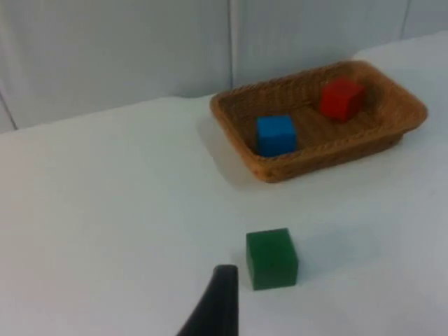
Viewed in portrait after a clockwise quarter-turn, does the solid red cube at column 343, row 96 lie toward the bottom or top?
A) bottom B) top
A
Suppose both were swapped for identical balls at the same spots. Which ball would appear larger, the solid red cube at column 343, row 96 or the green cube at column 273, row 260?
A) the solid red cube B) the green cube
B
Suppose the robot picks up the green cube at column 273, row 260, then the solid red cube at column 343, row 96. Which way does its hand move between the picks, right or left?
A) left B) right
B
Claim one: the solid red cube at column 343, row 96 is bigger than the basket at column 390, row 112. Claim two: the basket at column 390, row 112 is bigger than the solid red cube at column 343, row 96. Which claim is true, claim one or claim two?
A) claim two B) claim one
A
